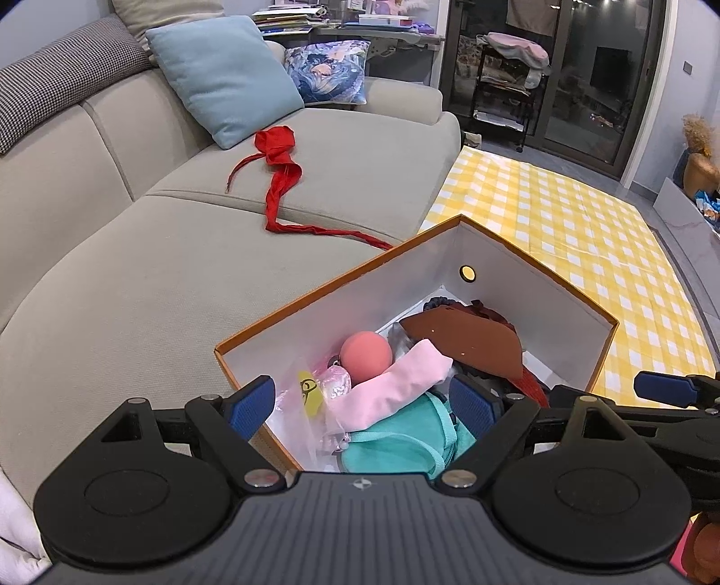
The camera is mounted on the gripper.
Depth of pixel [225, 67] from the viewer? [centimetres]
Approx. 68.0 centimetres.
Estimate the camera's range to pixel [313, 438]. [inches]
Approx. 10.4 inches.
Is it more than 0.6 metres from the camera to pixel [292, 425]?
No.
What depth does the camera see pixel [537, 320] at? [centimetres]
Approx. 34.4 centimetres.
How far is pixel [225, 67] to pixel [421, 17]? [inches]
Approx. 73.4 inches.
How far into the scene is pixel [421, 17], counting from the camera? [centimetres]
Approx. 169.1 centimetres.
